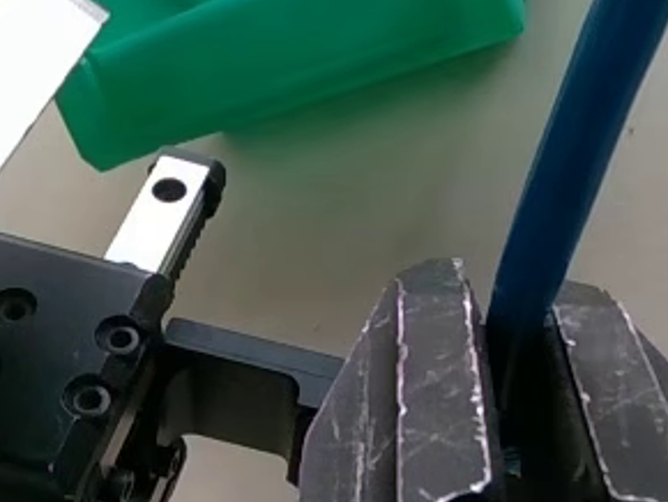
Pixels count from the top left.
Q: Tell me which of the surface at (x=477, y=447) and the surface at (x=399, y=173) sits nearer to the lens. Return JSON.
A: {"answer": "surface at (x=477, y=447)"}
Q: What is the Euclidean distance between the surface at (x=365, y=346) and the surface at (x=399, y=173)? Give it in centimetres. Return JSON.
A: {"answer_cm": 12.2}
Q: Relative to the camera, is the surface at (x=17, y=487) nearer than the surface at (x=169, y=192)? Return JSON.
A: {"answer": true}
